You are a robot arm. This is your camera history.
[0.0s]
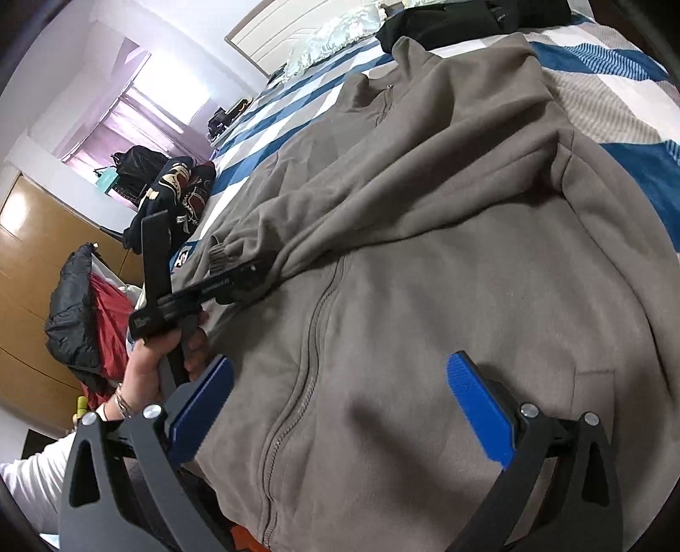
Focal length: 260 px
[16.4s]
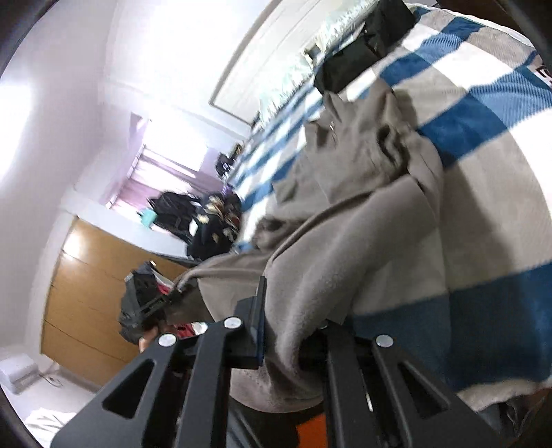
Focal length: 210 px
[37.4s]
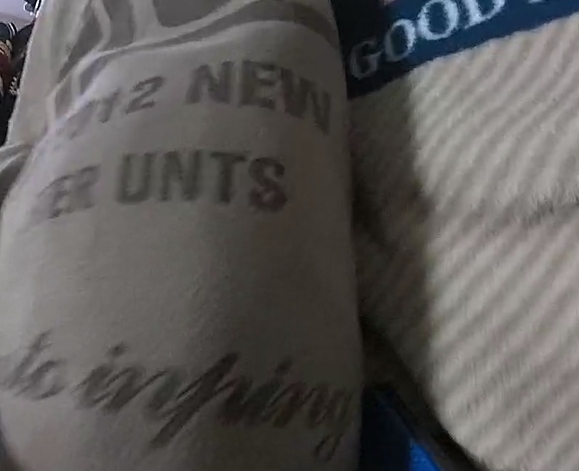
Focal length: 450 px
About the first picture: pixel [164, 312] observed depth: 183 millimetres.
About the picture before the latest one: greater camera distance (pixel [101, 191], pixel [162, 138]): Pixel [162, 138].
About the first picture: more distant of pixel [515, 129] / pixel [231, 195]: Pixel [231, 195].
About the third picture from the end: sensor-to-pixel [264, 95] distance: 1253 millimetres.
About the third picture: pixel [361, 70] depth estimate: 149 millimetres.
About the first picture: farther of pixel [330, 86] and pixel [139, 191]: Pixel [139, 191].
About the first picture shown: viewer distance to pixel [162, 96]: 2499 millimetres.
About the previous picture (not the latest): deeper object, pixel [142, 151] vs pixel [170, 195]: Pixel [142, 151].
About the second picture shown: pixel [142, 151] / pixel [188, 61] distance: 2993 millimetres.
